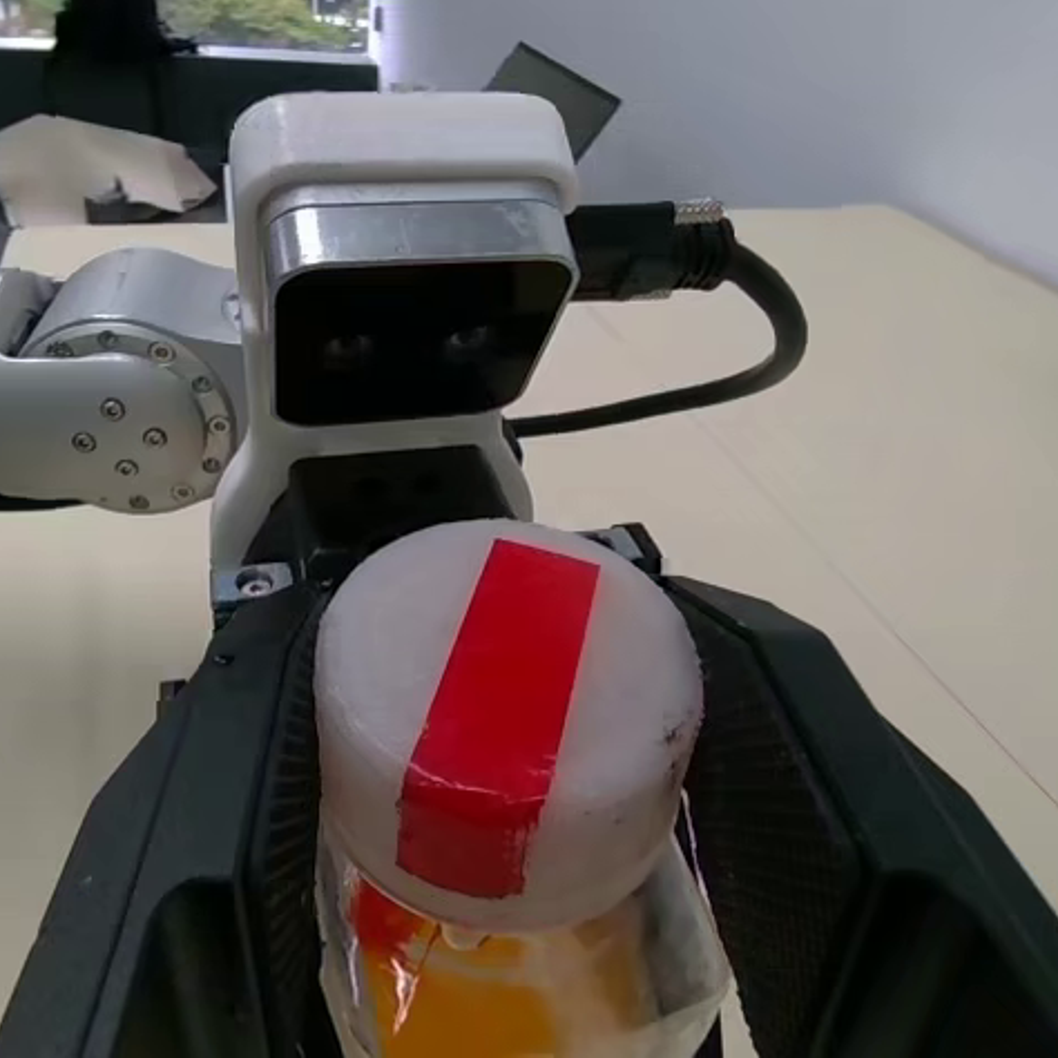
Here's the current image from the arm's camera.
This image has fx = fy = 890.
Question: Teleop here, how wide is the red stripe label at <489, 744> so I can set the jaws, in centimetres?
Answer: Approx. 1.1 centimetres

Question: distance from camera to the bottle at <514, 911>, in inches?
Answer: Approx. 3.1 inches

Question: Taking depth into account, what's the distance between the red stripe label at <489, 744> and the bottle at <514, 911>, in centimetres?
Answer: Approx. 1.6 centimetres

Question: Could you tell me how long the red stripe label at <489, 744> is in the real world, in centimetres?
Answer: Approx. 3.4 centimetres

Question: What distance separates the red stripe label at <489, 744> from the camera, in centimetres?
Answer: Approx. 7.4 centimetres

